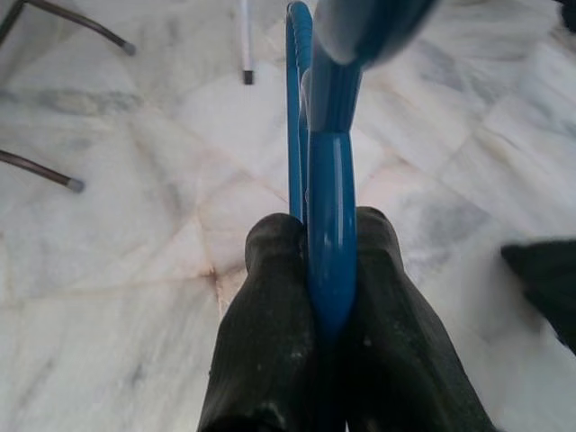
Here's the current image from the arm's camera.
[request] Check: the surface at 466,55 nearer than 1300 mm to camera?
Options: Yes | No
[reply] Yes
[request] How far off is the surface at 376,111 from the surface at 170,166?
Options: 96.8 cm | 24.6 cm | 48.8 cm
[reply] 48.8 cm
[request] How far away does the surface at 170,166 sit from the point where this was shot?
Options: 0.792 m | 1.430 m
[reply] 0.792 m
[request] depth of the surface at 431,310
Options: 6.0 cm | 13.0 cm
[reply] 6.0 cm
